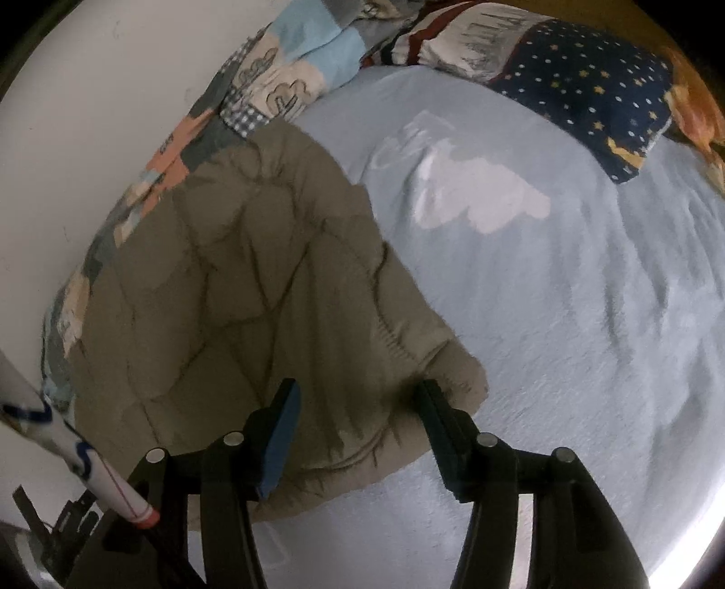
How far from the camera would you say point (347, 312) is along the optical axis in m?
0.132

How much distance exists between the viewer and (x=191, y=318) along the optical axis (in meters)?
0.168

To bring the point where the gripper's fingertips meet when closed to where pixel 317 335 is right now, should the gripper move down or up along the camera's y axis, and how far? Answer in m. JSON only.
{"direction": "up", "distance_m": 0.026}

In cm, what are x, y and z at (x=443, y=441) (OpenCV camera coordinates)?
(2.8, 4.1, 8.0)

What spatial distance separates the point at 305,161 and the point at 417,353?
0.531ft

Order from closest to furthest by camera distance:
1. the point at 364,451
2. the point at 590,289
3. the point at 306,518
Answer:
the point at 364,451, the point at 590,289, the point at 306,518

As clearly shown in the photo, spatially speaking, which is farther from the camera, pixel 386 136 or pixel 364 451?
pixel 386 136

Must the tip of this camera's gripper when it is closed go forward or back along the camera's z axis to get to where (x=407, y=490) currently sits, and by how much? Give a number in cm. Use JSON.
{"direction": "forward", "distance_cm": 2.4}

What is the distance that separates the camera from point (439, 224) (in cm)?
22.0

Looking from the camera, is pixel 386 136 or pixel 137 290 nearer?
pixel 137 290

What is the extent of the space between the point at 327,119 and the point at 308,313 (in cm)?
41.5

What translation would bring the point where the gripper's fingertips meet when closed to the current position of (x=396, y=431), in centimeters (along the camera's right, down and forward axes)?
(1.7, 1.7, -0.9)

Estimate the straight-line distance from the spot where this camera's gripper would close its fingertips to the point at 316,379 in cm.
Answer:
2.2

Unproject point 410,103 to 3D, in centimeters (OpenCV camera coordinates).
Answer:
(7.9, -31.7, 32.6)

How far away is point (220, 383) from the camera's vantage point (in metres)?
0.154

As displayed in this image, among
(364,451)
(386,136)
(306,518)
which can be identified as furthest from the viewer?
(386,136)

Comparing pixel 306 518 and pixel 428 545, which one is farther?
pixel 306 518

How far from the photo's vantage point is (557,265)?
16.4 centimetres

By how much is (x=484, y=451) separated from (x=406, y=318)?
7.1 centimetres

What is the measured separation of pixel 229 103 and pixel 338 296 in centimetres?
58.0

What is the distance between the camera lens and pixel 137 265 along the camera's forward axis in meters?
0.198

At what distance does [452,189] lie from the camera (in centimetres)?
22.7

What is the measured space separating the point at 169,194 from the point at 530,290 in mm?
313

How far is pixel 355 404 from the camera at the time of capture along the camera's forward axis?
0.401 feet

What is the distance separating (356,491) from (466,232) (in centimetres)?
21.1

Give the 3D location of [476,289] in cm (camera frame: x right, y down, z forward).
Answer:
(8.5, -1.8, 18.7)

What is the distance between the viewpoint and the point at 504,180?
0.212 meters
